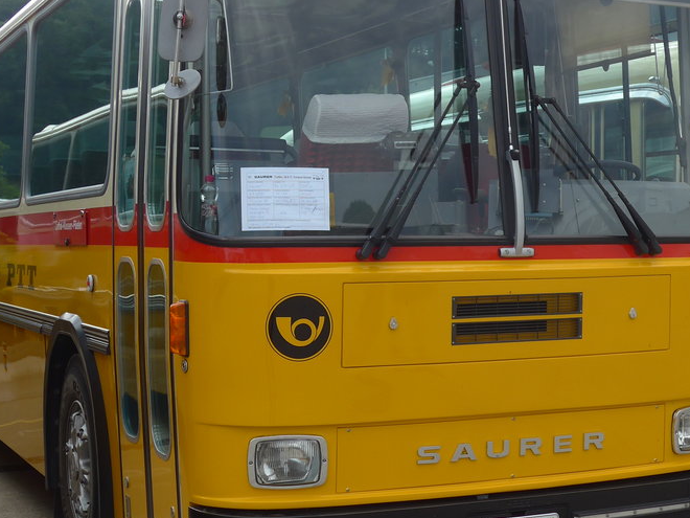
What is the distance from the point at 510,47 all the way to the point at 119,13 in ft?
6.25

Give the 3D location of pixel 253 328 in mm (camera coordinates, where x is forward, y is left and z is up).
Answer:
(4583, 319, -241)

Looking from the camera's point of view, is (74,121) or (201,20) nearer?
(201,20)

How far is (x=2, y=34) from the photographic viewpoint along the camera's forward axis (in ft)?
28.5

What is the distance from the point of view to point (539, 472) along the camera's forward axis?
5.02m

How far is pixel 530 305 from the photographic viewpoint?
496 cm

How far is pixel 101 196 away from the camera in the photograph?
588cm

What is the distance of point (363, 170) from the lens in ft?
15.7

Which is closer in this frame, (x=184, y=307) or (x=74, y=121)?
(x=184, y=307)

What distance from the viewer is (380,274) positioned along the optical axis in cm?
472

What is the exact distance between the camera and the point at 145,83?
5.38 metres

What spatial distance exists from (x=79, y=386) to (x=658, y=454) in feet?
8.99

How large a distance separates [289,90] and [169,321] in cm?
96

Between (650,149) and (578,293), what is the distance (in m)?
0.77

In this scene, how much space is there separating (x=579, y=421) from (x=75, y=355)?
258 cm

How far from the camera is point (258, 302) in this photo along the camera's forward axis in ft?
15.0

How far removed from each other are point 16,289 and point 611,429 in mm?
4020

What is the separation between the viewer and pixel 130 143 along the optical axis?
18.2 feet

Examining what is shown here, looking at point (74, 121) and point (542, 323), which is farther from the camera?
point (74, 121)

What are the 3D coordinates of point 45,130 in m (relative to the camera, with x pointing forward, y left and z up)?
(7.26, 1.65, 0.71)

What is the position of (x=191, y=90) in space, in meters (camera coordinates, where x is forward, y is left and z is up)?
(4.66, 0.54, 0.60)
